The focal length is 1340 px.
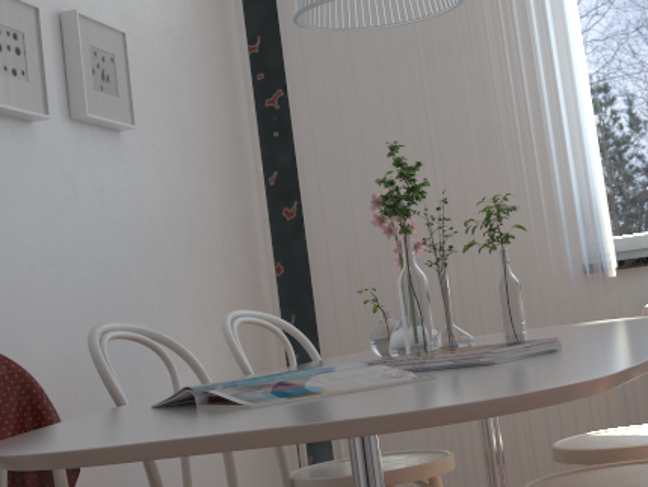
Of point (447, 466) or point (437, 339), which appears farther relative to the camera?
point (447, 466)

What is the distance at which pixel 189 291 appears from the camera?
157 inches

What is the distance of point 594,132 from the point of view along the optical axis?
14.4 feet

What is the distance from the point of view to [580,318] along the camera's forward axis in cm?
438

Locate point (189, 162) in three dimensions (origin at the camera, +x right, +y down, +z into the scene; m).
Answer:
(-0.41, -0.25, 4.12)

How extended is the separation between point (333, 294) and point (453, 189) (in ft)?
1.80

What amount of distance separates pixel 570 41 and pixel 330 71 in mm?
834

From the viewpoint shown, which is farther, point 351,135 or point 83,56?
point 351,135

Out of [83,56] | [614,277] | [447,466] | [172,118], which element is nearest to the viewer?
[447,466]

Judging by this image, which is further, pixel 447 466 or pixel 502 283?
pixel 447 466

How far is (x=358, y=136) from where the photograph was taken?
181 inches

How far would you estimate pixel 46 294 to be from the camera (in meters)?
3.10

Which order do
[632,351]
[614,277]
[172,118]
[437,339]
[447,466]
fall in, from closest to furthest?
[632,351]
[437,339]
[447,466]
[172,118]
[614,277]

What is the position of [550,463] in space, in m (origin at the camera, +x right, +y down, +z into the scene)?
(0.75, 0.72, 4.43)

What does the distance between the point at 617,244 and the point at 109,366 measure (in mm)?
2527

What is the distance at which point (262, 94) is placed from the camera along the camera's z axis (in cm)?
478

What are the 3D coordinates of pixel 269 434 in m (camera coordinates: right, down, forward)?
(-0.05, 0.19, 1.32)

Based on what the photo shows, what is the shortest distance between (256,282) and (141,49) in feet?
3.46

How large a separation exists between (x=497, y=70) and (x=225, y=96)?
93cm

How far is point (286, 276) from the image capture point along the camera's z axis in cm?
475

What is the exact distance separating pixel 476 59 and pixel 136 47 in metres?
1.24

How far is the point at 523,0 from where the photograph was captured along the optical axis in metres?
4.45

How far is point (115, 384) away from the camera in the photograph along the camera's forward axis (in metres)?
2.50
